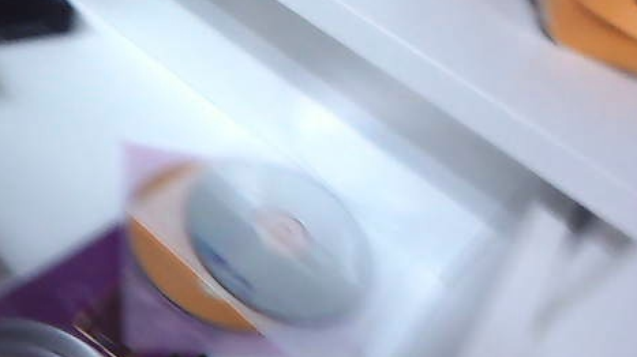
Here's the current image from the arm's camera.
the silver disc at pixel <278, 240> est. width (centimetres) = 11.4
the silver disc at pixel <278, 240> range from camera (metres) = 0.363
